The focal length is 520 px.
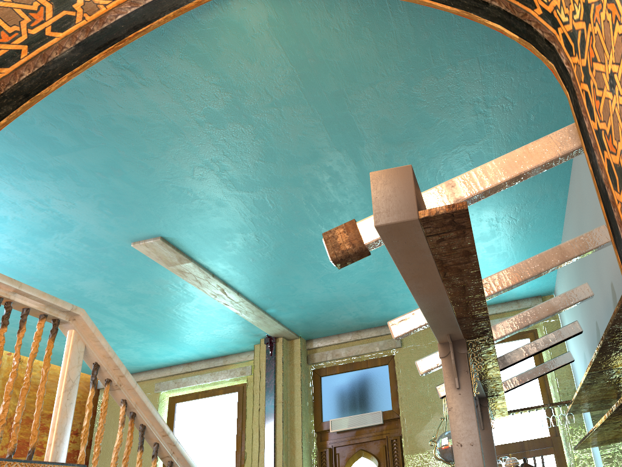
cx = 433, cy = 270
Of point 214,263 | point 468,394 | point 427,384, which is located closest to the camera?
point 468,394

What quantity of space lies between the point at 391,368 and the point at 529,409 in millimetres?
3111

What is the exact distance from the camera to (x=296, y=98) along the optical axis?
13.5 ft

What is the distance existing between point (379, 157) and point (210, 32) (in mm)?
1842

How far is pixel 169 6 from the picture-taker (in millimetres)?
3119

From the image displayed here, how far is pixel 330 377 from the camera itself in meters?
9.24

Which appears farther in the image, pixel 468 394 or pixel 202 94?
pixel 202 94

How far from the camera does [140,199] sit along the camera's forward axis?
197 inches

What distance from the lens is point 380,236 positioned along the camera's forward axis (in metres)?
2.07

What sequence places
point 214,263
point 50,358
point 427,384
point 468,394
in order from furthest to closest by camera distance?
1. point 427,384
2. point 214,263
3. point 50,358
4. point 468,394

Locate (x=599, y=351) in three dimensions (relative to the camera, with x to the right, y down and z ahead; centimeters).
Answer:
(125, 61, 390)

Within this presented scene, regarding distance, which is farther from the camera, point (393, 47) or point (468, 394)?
point (393, 47)

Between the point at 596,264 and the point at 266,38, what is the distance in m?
3.60

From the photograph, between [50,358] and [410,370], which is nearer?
[50,358]

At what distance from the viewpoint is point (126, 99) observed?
154 inches

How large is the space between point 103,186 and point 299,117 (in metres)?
2.02

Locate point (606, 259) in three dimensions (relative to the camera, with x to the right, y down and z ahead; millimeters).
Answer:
(1570, -104, 4763)

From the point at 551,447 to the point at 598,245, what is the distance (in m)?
5.41

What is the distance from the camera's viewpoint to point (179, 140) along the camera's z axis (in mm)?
4371

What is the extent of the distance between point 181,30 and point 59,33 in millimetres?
733

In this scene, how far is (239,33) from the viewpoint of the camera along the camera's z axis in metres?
3.53

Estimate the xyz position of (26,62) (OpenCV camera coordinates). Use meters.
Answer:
(-2.32, -1.17, 2.91)

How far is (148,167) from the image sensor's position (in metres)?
4.62
